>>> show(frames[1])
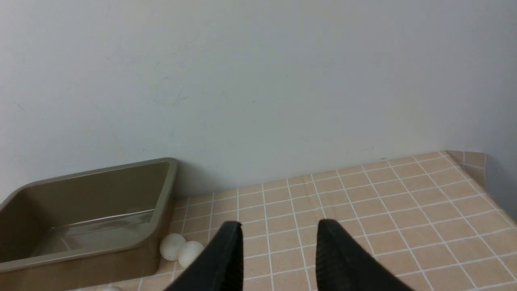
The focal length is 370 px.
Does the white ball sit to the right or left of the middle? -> left
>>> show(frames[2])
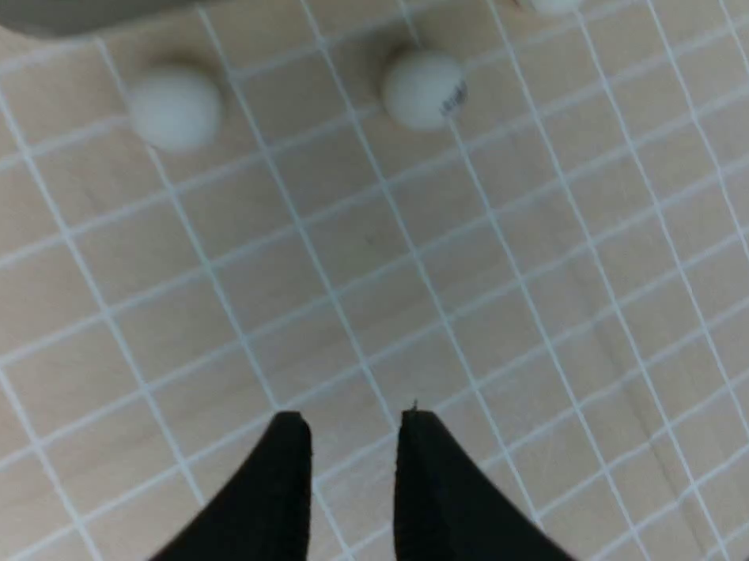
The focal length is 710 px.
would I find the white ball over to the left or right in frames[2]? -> left
